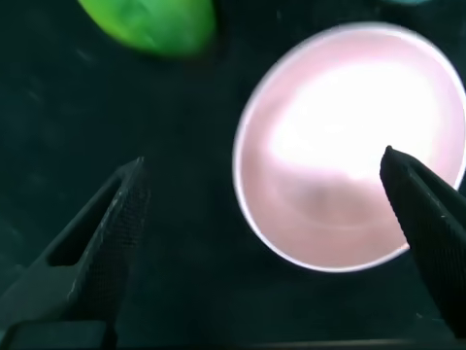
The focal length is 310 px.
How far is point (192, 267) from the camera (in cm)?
27.0
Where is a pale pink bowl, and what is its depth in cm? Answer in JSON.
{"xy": [360, 92], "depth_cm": 22.4}
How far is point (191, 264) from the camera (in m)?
0.269
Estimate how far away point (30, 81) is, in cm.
20.9
